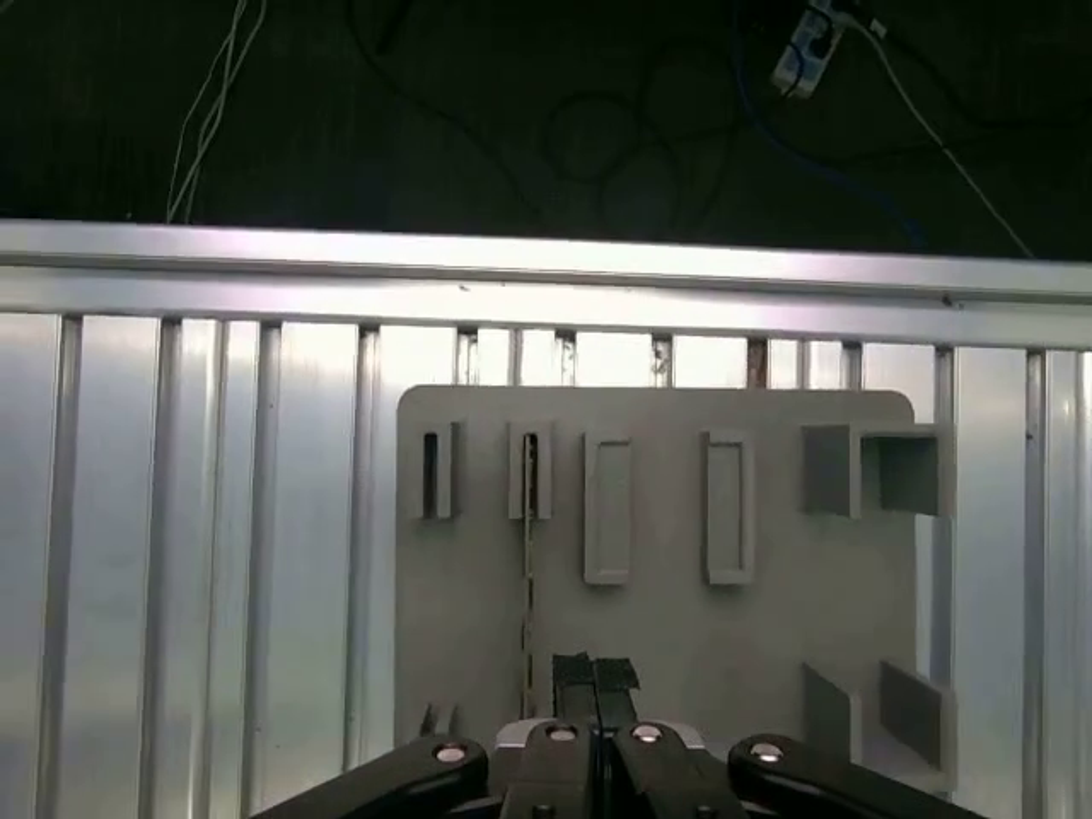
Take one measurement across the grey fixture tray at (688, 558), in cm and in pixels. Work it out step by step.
Physical size: about 20.7 cm
Opposite edges: (396, 584), (913, 590)
Apparent size = sqrt((913 - 396)^2 + (590 - 584)^2) = 517 px
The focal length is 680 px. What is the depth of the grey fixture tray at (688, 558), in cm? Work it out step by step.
Distance from the camera = focal length * physical size / apparent size = 680 * 20.7 / 517 = 27.2 cm
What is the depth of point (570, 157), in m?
1.117
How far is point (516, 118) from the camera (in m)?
1.116
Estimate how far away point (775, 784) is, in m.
0.107
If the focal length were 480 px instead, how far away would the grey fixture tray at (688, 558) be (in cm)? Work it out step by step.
Distance from the camera = focal length * physical size / apparent size = 480 * 20.7 / 517 = 19.2 cm
